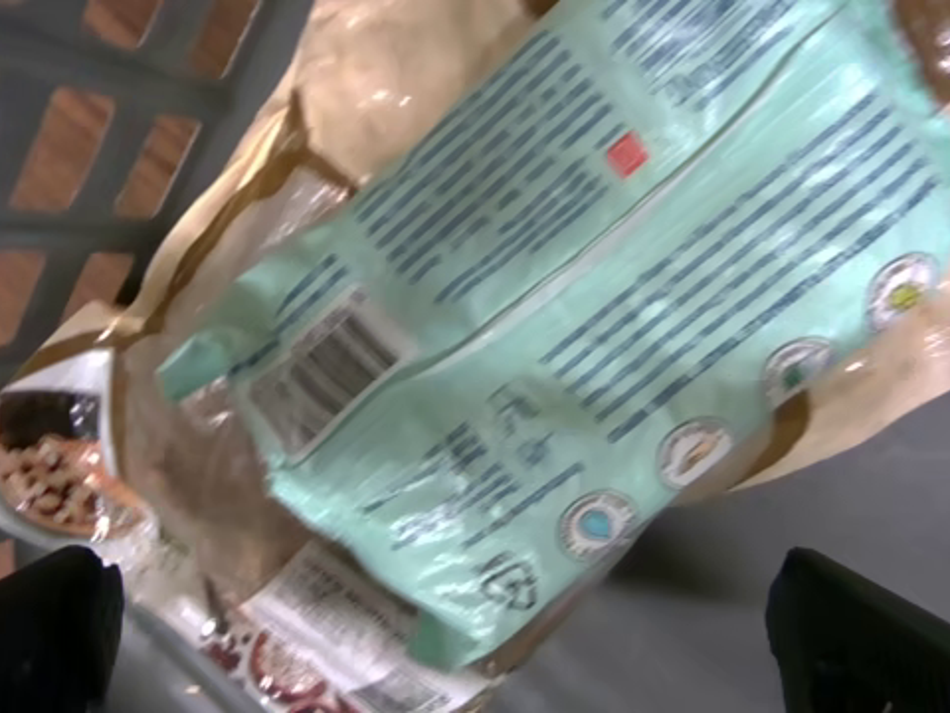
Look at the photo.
How far is it from the fingertips to the printed barcode seen at (x=327, y=375)? I need it in centimetres.
3.4 centimeters
Please say if the teal pouch seen at (x=503, y=353) is on the left or right of the tool.
Right
At what distance from the camera does the teal pouch seen at (x=503, y=353) appear? I need it in centimetres.
9.9 centimeters
fingertips to the grey basket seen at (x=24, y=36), forward component along the tool axis only? I need it in centimetres.
4.2 centimeters
The grey basket sideways from the fingers: how far? I need it in centimetres.
Left: 6.2 centimeters
